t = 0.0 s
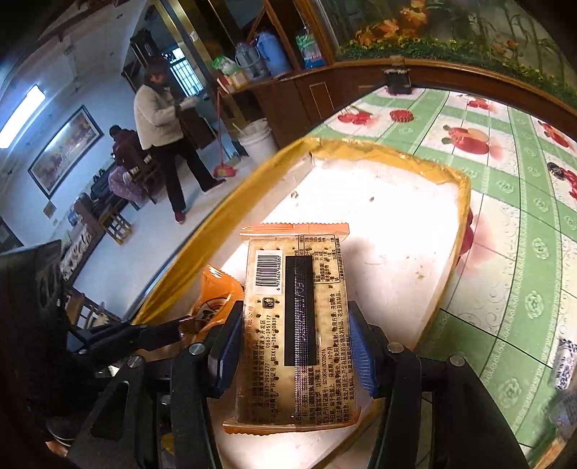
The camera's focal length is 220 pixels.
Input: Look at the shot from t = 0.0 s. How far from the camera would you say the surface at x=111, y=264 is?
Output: 2.118 metres
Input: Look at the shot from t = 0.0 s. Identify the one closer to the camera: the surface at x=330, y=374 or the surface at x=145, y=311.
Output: The surface at x=330, y=374
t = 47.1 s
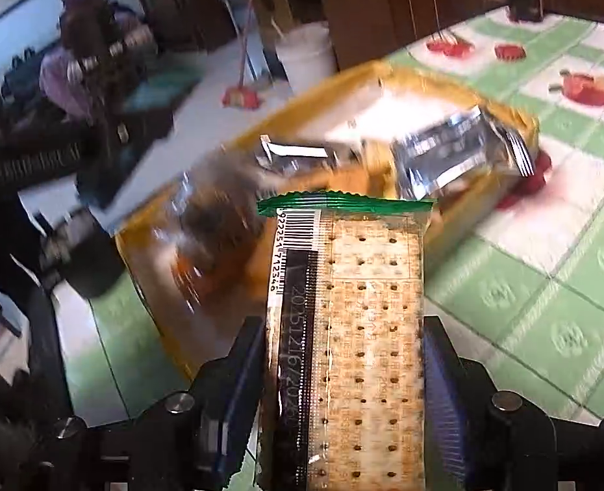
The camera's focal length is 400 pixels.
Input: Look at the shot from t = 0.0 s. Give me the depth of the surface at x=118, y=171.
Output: 2.229 metres
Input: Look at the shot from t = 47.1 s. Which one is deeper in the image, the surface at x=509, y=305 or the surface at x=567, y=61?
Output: The surface at x=567, y=61
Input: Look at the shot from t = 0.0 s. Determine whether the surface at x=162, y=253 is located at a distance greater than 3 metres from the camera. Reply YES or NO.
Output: NO
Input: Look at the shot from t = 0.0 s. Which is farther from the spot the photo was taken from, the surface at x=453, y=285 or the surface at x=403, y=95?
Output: The surface at x=403, y=95
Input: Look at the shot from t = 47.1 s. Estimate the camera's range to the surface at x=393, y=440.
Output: 0.096 metres
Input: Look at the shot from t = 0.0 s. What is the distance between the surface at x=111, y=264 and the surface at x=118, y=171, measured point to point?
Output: 1.275 metres
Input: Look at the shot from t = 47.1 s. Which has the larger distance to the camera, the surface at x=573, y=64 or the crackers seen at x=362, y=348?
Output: The surface at x=573, y=64
